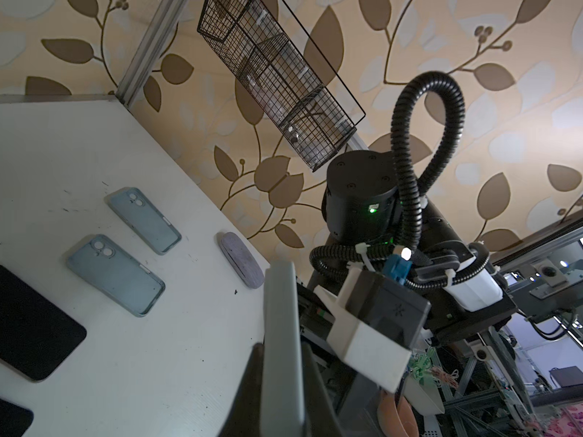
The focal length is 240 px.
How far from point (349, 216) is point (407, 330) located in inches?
3.84

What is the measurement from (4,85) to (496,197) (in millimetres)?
1086

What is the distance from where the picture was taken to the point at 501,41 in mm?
518

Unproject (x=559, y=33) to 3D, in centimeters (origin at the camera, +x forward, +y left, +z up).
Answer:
(49.9, -52.2, 33.9)

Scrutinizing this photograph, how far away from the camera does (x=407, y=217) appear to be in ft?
0.50

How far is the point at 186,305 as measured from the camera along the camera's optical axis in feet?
1.57

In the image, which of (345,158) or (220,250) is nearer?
(345,158)

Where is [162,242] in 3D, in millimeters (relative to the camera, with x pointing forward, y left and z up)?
(510, 278, -48)

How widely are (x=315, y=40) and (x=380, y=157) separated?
0.49 meters

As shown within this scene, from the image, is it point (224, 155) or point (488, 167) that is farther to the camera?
point (224, 155)

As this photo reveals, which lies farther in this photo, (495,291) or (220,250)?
(220,250)

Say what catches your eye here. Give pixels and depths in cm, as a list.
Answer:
- black cover (8, 321): 28.4 cm

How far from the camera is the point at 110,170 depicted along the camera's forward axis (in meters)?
0.51

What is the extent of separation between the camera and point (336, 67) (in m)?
0.58

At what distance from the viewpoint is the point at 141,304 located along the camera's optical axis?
0.42 meters

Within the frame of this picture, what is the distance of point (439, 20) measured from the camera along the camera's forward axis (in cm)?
52.1

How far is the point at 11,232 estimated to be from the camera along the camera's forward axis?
13.20 inches

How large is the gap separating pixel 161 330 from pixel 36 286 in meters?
0.19
